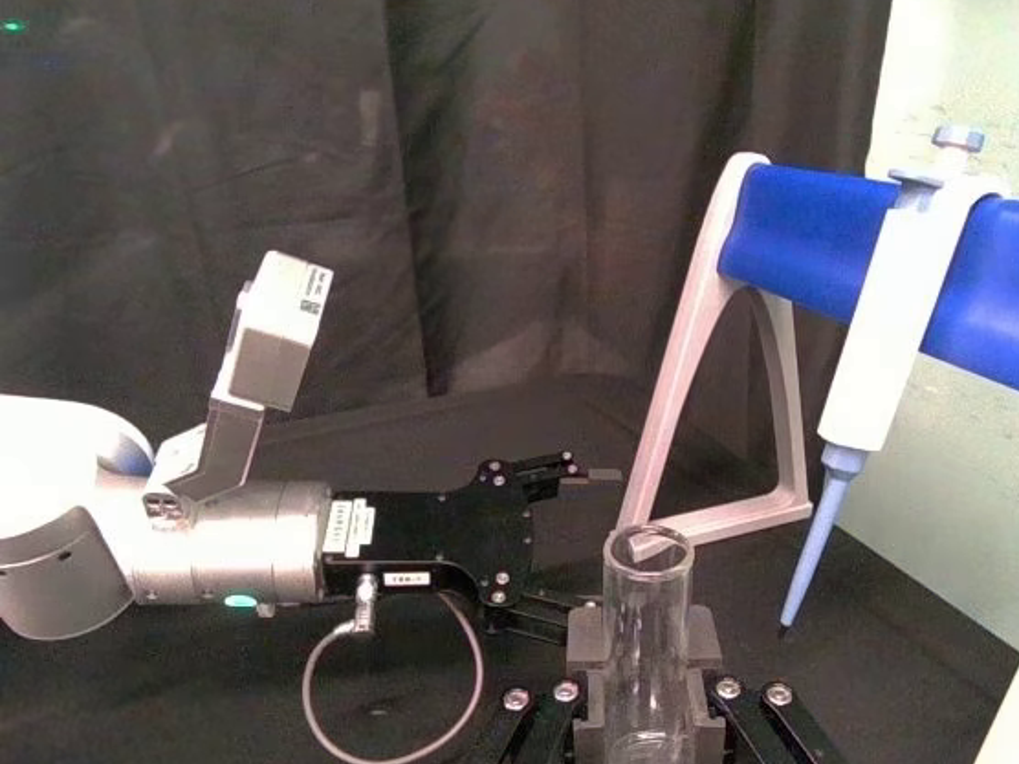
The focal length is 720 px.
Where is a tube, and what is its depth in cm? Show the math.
Position in the image: (646, 557)
Endpoints: (609, 652), (686, 652)
Size in the image = 686 - 609 = 77 px
Actual size ~ 1.5 cm
Distance from the camera = focal length * actual size / size in the image = 720 * 1.5 / 77 = 14.0 cm
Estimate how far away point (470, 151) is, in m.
0.712
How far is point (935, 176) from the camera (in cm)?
28.3
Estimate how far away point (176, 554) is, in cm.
30.8
